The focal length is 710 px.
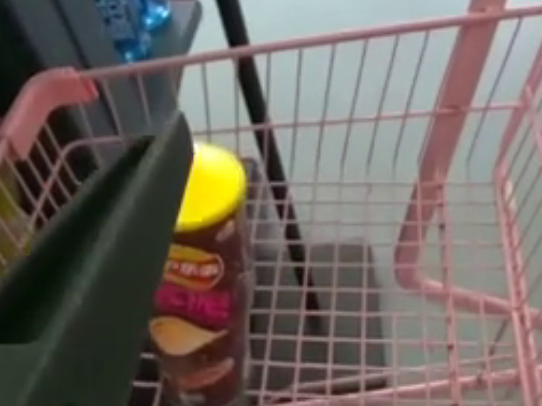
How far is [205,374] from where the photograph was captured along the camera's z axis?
1.416 ft

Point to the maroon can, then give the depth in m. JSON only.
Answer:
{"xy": [198, 301], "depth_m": 0.389}

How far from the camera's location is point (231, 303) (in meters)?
0.39

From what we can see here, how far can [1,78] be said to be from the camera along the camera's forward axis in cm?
56.9

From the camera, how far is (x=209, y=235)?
34.8 centimetres

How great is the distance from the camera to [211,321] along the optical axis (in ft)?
1.30

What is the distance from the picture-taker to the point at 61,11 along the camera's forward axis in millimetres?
577

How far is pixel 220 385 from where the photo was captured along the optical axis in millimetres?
444
